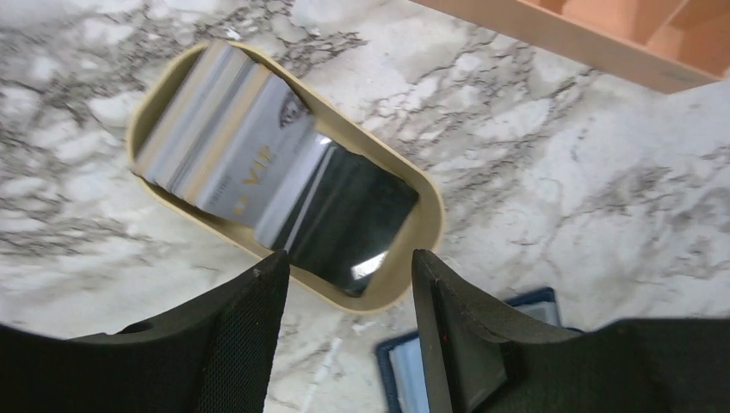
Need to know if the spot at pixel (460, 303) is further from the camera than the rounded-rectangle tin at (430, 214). No
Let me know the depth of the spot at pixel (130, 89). I'd say 23.4 centimetres.
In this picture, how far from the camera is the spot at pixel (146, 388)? Depth: 5.5 centimetres.
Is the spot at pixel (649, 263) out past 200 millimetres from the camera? Yes
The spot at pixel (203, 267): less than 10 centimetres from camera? No
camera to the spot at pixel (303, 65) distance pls Estimated at 26.0 centimetres.
